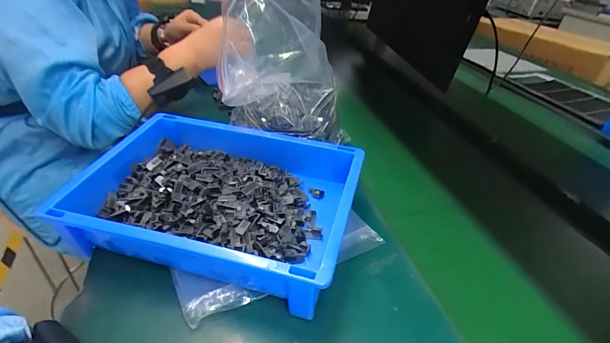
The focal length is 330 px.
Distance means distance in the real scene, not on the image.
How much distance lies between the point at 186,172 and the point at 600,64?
1.43 meters

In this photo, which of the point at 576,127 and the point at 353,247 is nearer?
the point at 353,247

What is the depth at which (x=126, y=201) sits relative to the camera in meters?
0.41

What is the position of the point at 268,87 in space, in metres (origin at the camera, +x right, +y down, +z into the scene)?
(-0.049, -0.113, 0.442)

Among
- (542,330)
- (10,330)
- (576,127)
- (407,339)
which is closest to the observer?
(10,330)

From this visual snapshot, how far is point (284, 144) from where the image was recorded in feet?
1.46

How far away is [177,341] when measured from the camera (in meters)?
0.30

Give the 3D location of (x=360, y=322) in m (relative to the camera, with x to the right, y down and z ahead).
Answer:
(0.054, 0.147, 0.320)

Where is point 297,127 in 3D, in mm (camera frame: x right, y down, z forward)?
(-10, -59, 442)

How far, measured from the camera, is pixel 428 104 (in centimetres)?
76.5

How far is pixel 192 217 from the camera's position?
37.3 centimetres

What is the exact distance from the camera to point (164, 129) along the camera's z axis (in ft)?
1.58

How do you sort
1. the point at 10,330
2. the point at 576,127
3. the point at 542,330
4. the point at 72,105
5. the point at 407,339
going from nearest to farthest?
1. the point at 10,330
2. the point at 407,339
3. the point at 542,330
4. the point at 72,105
5. the point at 576,127

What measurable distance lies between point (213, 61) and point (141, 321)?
15.45 inches

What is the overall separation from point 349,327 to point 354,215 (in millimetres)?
136

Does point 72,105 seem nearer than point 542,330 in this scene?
No

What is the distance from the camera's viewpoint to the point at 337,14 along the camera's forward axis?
58.85 inches

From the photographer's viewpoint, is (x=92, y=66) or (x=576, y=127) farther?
(x=576, y=127)

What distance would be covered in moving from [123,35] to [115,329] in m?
0.62

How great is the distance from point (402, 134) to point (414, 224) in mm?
407

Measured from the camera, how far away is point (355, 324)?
1.044 ft

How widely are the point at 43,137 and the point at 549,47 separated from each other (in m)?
1.48

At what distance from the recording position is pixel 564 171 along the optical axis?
2.304ft
